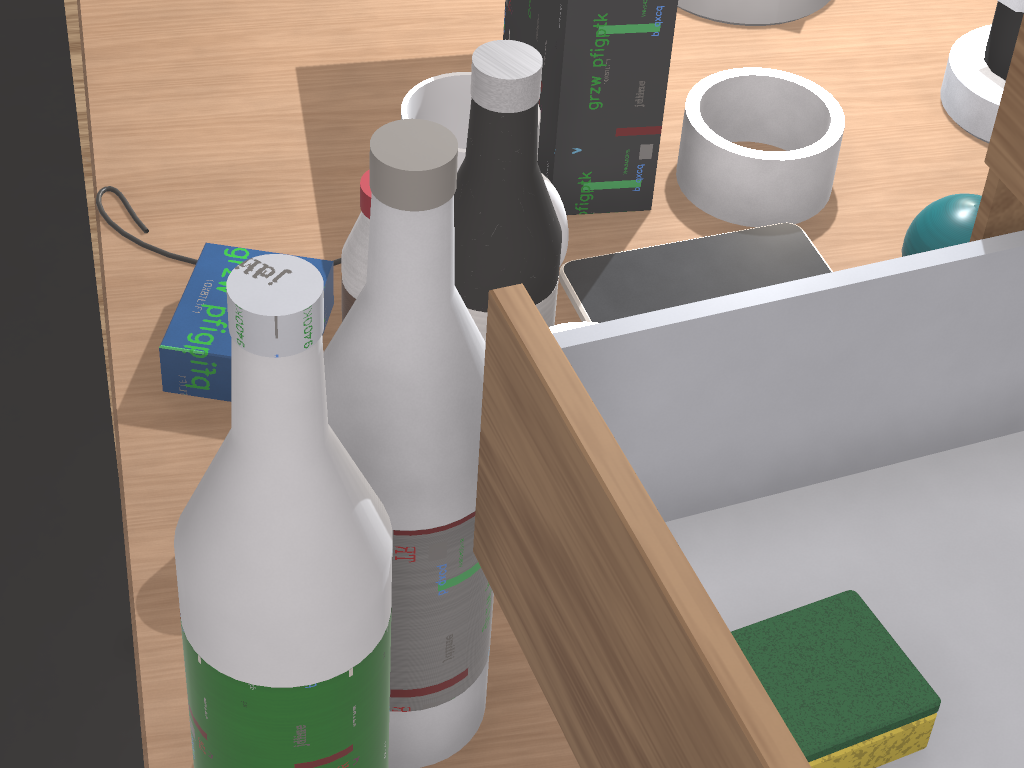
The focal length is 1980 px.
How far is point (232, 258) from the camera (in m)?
1.04
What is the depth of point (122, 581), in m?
1.94
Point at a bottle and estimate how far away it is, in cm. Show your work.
Location: (284, 555)
Edge pixels: (183, 511), (385, 511)
Apparent size = 385 - 183 = 202 px
Actual size: about 6.9 cm
Distance = focal length * actual size / apparent size = 1980 * 6.9 / 202 = 67.6 cm
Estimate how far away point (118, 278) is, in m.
1.07
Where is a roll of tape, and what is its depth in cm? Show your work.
Location: (764, 120)
Edge pixels: (681, 136), (837, 158)
Apparent size = sqrt((837 - 681)^2 + (158 - 136)^2) = 158 px
Actual size: about 8.9 cm
Distance = focal length * actual size / apparent size = 1980 * 8.9 / 158 = 111.5 cm
